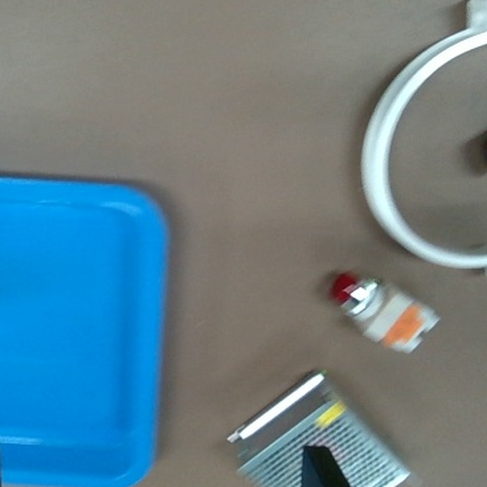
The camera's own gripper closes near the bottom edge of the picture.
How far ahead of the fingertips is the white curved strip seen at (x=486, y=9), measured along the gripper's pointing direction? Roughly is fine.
17 centimetres.
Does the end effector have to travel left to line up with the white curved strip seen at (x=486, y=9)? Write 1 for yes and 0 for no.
0
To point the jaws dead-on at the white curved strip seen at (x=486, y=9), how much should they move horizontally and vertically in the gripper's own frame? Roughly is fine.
Right: 20 centimetres, up: 22 centimetres.
